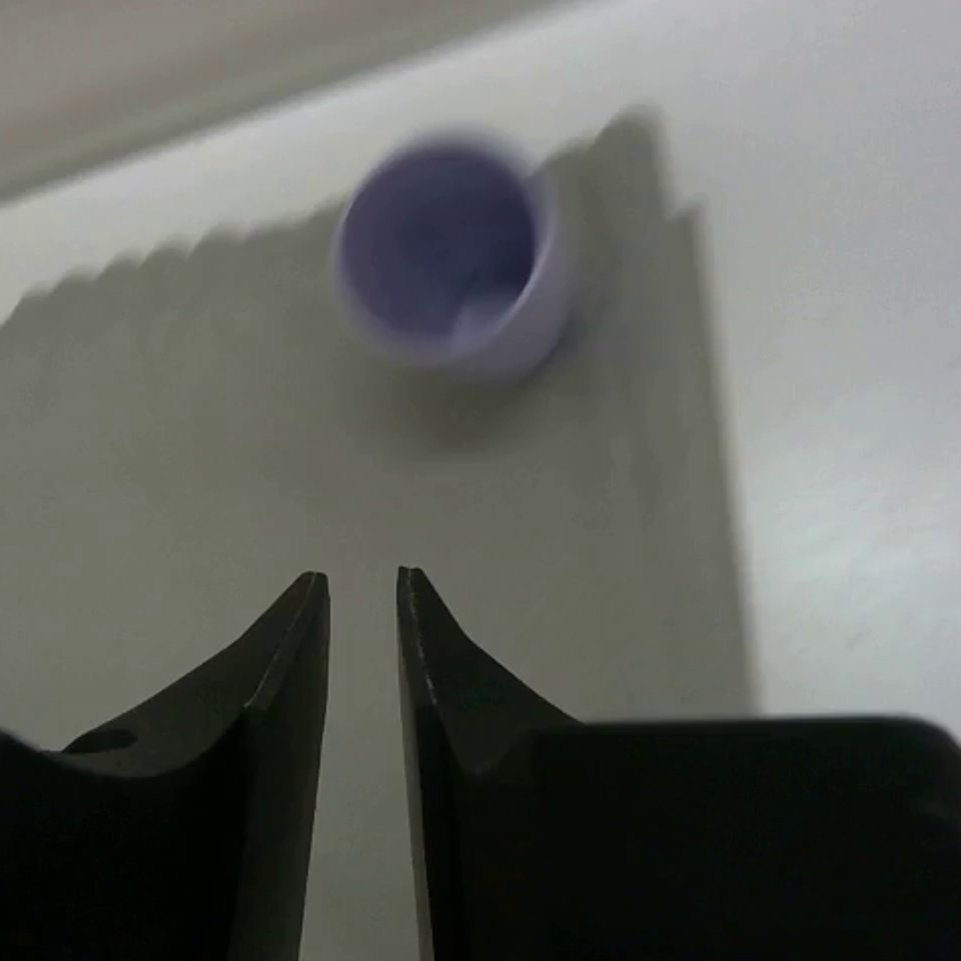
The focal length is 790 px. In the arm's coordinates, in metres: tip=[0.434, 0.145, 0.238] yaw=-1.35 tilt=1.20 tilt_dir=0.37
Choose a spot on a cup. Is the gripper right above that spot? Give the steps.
Cup: at (451, 265)
Going straight down, the gripper lands at: (557, 662)
Offset right in the image ≈ -0.021 m
Offset up in the image ≈ 0.158 m
Image right, in the arm's axes = (cos(yaw), sin(yaw)) = (cos(-1.35), sin(-1.35)) = (0.219, -0.976)
Image up, in the arm's axes = (-sin(yaw), cos(yaw)) = (0.976, 0.219)
Move = offset right × image right + offset up × image up = -0.021 × (0.219, -0.976) + 0.158 × (0.976, 0.219) = (0.150, 0.055) m
New position = tip + move = (0.434, 0.145) + (0.150, 0.055) = (0.584, 0.200) m
Distance to move = √(0.150² + 0.055²) = 0.160 m
Lined up (within 0.02 m)? 0.160 ≥ 0.02, so no
